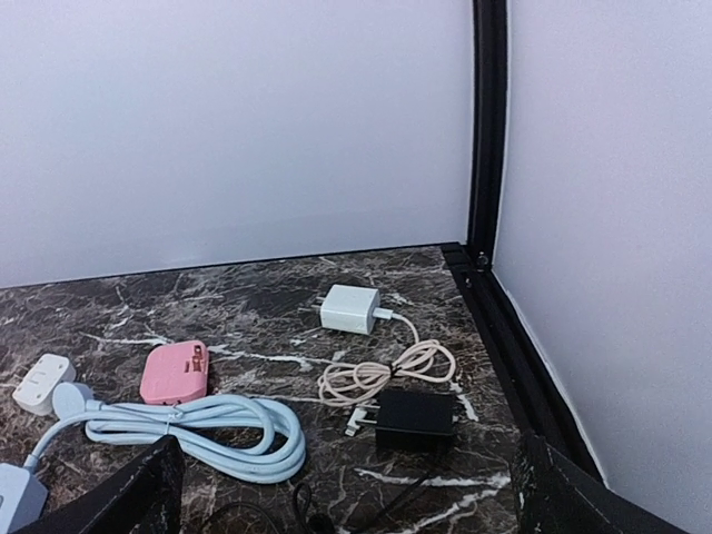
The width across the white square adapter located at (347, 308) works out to 4.6 cm.
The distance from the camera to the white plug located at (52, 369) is 28.6 cm.
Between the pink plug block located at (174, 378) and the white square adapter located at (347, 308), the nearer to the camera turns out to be the pink plug block.
